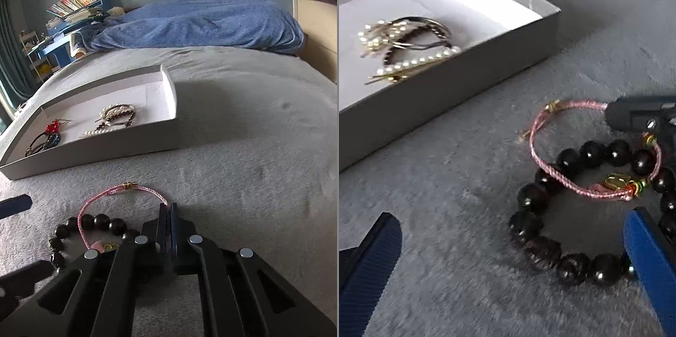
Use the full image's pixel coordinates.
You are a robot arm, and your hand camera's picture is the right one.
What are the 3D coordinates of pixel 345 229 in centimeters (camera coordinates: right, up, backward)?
(-7.3, -2.9, -13.8)

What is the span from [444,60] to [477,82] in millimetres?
35

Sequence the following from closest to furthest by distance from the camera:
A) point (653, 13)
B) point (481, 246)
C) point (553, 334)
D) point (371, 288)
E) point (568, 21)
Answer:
point (371, 288) < point (553, 334) < point (481, 246) < point (568, 21) < point (653, 13)

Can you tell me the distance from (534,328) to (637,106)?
0.406 ft

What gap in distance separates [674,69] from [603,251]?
0.18 metres

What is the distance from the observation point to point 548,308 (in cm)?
12.5

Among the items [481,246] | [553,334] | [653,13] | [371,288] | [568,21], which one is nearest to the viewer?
[371,288]

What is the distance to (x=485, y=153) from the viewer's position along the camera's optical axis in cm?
17.1

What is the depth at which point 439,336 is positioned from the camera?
0.12 metres

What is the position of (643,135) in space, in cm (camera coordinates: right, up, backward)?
(8.0, 1.8, -18.6)

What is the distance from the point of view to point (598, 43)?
0.25 metres

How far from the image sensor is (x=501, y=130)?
182 millimetres

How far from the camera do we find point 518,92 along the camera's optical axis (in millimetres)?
204

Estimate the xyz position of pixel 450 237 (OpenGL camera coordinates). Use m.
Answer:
(-0.025, -0.030, -0.142)

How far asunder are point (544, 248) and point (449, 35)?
0.17 m

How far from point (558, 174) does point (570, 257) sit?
1.79 inches

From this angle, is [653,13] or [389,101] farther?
[653,13]

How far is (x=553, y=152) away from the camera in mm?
176

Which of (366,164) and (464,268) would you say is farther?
(366,164)

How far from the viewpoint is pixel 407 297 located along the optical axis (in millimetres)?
123

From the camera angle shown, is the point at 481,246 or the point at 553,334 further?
the point at 481,246

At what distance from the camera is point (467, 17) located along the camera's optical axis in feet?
0.83

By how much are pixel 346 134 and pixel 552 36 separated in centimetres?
14.7
